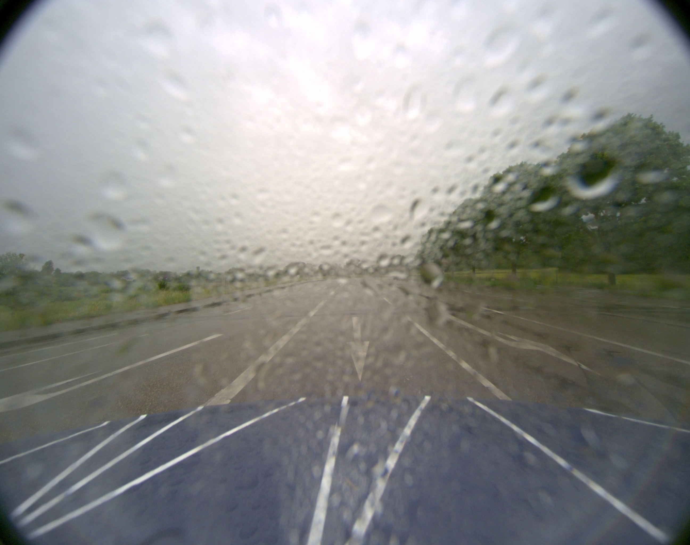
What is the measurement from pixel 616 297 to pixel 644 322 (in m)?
7.63

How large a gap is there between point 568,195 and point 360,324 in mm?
17675

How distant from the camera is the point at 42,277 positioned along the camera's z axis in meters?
30.1

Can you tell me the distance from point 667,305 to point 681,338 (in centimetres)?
783

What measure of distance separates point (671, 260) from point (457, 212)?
32.5 meters

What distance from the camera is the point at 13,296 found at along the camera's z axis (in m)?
27.2

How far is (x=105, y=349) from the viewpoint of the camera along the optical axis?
634cm

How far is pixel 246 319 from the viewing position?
30.6 ft

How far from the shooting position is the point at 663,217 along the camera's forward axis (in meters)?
13.7

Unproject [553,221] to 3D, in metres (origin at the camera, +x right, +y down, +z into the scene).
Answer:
(14.23, -3.74, 16.69)

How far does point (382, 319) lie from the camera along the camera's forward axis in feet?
27.7

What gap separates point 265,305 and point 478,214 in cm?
2377

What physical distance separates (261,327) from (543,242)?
2589cm

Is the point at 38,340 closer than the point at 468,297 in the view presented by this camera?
Yes

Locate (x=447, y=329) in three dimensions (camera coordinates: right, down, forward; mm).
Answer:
(2806, 1511, 6742)

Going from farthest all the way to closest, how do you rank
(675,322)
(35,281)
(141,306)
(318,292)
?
(35,281) → (318,292) → (141,306) → (675,322)

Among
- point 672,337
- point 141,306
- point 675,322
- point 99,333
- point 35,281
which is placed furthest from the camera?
point 35,281

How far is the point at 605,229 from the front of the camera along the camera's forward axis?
1724 cm

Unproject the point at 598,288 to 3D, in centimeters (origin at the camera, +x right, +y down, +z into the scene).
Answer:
(1655, 87, 1588)

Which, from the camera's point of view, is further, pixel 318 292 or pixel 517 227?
pixel 517 227

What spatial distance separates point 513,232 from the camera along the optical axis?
73.8 ft

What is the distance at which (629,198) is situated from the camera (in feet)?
46.0
